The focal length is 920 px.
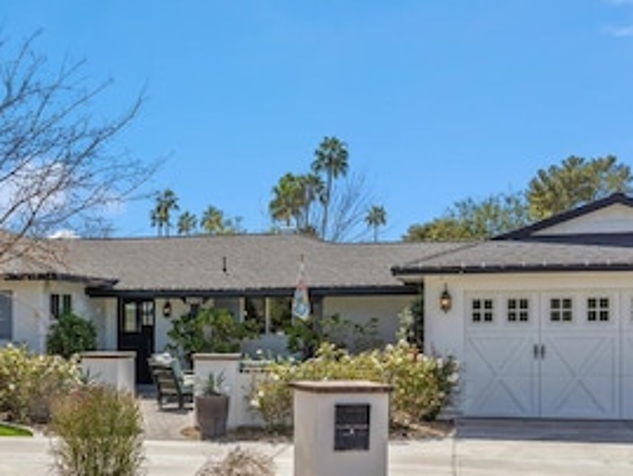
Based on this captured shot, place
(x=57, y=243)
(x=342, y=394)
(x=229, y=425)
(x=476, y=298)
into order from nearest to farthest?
1. (x=342, y=394)
2. (x=57, y=243)
3. (x=229, y=425)
4. (x=476, y=298)

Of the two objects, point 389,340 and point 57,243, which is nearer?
point 57,243

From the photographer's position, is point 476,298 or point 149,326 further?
point 149,326

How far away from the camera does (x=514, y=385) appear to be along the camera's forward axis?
17.2 metres

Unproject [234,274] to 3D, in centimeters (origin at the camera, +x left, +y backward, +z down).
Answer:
(224, -2486, 99)

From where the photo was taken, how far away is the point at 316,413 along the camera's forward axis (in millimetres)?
8342

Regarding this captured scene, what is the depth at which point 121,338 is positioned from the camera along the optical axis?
24043mm

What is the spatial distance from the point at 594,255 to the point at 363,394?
33.1 feet

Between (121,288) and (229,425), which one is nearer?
(229,425)

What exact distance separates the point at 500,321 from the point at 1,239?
11020 mm

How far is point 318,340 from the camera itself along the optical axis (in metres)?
22.4

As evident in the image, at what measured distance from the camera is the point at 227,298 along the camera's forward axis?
77.9 feet

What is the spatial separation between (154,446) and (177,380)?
14.1 feet

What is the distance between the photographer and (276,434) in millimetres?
14192

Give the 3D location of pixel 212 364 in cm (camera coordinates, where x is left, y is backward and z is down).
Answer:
(166, -1464, 202)

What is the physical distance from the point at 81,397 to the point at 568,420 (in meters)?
10.2

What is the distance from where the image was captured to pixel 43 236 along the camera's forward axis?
8.72 meters

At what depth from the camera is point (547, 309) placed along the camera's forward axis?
17387 millimetres

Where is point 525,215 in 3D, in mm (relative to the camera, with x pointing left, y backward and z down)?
(-11462, -55101, -1080)

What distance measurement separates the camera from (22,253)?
879 cm

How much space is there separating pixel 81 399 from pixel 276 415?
6.03 meters

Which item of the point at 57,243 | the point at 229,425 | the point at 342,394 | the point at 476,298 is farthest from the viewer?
the point at 476,298

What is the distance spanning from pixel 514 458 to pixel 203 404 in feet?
14.9
